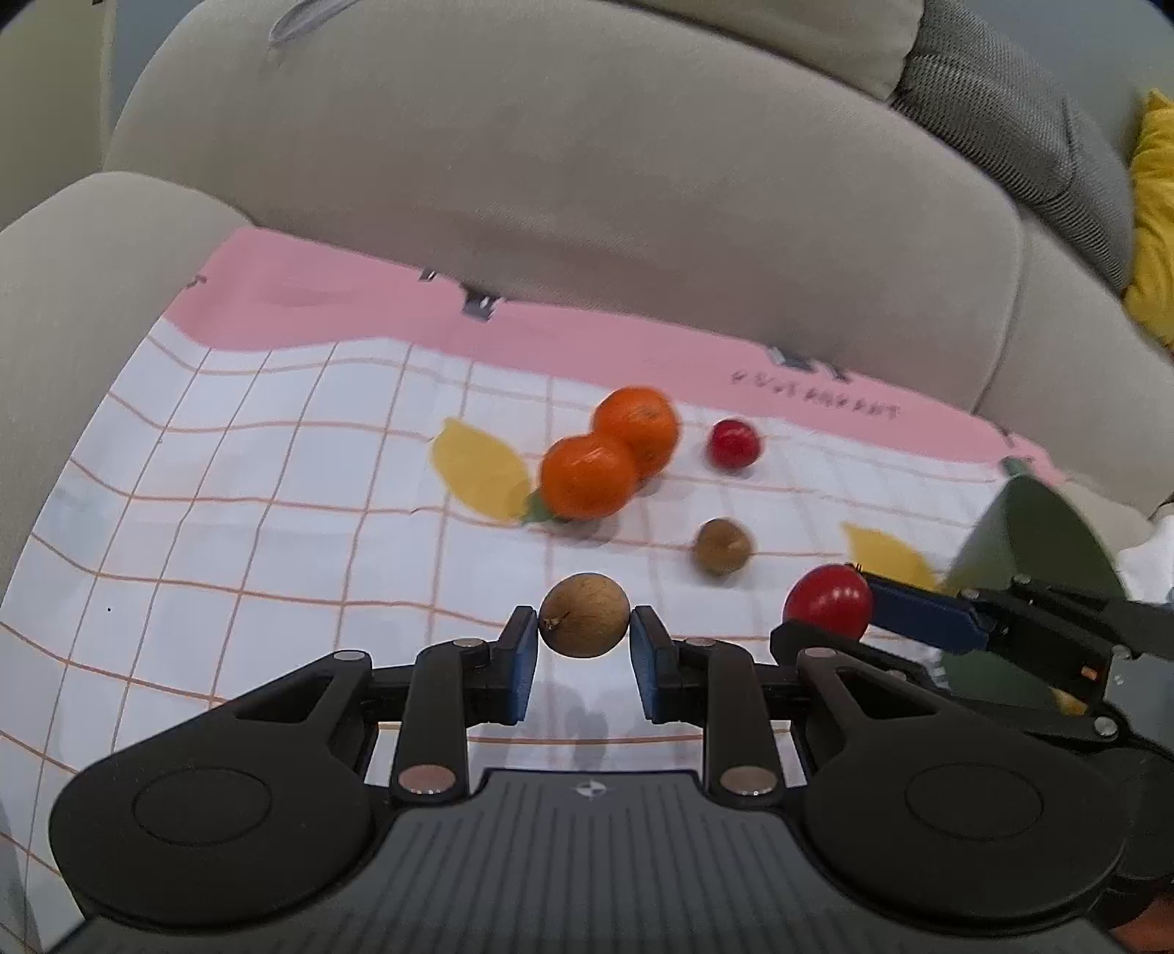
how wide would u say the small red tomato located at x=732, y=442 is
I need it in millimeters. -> Maybe 32 millimeters.
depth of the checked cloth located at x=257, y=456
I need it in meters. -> About 0.241 meters from the camera.
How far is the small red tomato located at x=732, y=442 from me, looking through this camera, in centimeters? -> 30.4 centimeters from the camera.
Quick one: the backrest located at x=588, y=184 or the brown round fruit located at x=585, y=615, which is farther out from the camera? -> It would be the backrest.
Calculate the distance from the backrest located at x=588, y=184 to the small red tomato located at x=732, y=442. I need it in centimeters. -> Straight line: 23.9 centimeters.
